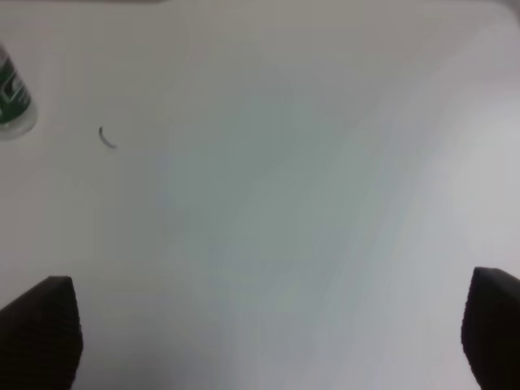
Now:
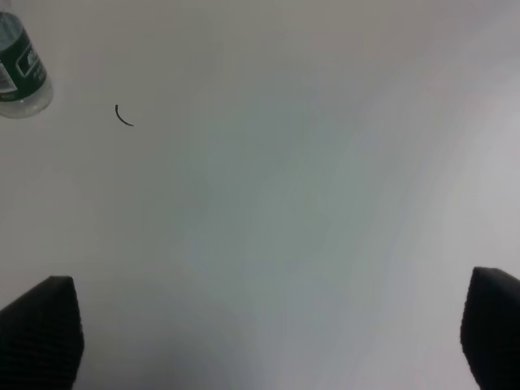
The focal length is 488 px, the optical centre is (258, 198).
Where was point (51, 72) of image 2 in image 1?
[35, 94]
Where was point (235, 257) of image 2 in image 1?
[214, 278]
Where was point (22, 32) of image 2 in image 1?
[7, 59]
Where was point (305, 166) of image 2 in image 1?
[283, 188]
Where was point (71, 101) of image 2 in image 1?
[55, 123]
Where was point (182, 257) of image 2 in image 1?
[163, 278]
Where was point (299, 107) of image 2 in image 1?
[277, 130]
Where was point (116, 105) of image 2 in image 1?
[100, 127]
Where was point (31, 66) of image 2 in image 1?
[16, 91]
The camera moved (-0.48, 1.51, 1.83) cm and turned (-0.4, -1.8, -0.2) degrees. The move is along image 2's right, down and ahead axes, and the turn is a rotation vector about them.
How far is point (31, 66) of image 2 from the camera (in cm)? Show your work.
Same point in image 1: (16, 91)
Lens distortion: small
Corrected for the turn = (16, 91) rotated by (0.4, 1.8, 0.2) degrees = (35, 88)
Parallax in y = 88 - 66 = 22 px
Pixels from centre = 88 - 198 = -110 px
Depth = (focal length * move down - pixels from centre * move ahead) / parallax = (488 * 1.51 - (-110) * 1.83) / 22 = (736.88 - (-201.3)) / 22 = 938.18 / 22 = 42.6 cm
